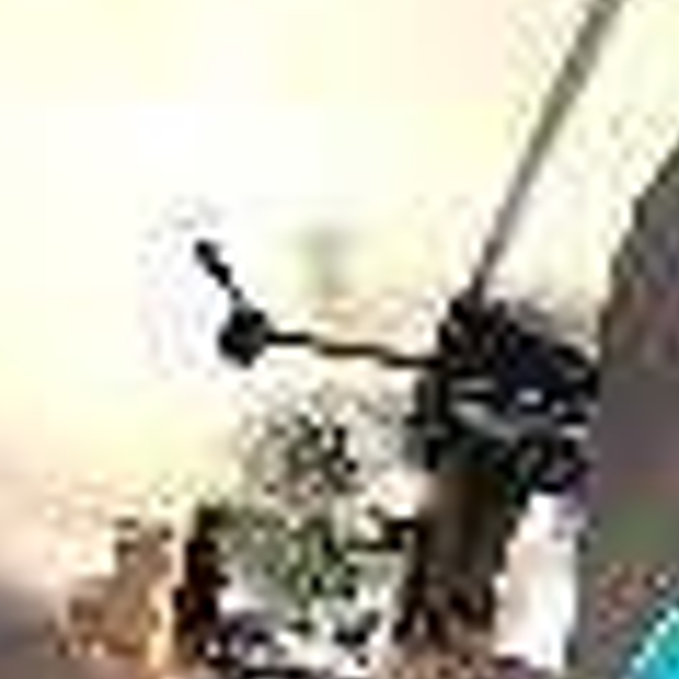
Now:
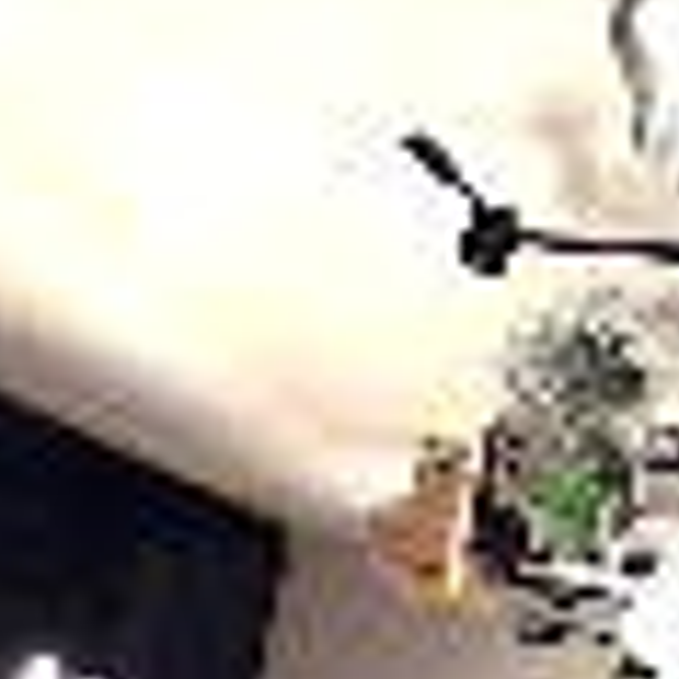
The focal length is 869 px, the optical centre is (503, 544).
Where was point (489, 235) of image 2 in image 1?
[245, 333]
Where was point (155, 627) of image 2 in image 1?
out of view
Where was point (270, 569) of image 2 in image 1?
out of view
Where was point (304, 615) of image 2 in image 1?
out of view
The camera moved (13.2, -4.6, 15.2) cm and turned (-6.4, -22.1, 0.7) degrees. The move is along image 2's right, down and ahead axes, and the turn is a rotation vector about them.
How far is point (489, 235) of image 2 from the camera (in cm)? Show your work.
Match in image 1: (245, 333)
Lens distortion: too large to triangulate
Depth ≈ 114.7 cm
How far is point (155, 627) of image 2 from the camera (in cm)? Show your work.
Match in image 1: out of view, so can't triangulate
Depth ≈ 527.1 cm
